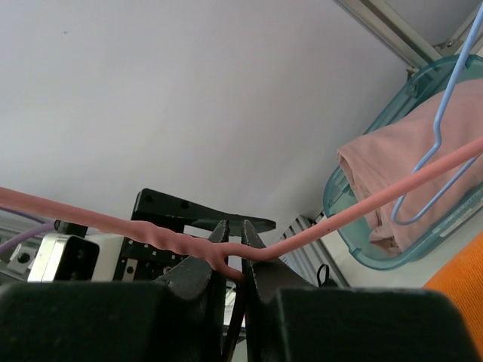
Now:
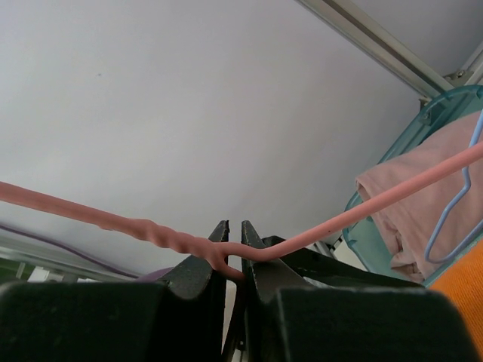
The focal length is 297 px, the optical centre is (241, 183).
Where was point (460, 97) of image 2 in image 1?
[448, 68]
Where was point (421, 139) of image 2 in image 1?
[407, 111]
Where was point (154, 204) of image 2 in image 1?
[130, 175]
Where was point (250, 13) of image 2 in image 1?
out of view
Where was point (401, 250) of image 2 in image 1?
[380, 224]
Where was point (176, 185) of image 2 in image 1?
[153, 156]
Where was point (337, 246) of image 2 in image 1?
[319, 221]
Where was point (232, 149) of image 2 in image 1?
[212, 119]
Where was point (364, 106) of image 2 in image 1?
[350, 76]
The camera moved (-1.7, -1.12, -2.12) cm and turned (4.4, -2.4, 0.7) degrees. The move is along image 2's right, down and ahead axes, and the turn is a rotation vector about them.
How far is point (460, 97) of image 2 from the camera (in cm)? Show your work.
In image 1: (448, 68)
Lens distortion: small
With the camera's turn undone = (448, 68) rotated by (-4.4, 2.4, -0.7) degrees = (460, 88)
Disparity in y = 88 - 97 = -9 px, too small to triangulate
Depth: about 53.3 cm
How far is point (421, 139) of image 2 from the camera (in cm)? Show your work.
In image 1: (407, 111)
Lens distortion: small
With the camera's turn undone = (407, 111) rotated by (-4.4, 2.4, -0.7) degrees = (420, 131)
Disparity in y = 131 - 139 = -8 px, too small to triangulate
Depth: about 60.7 cm
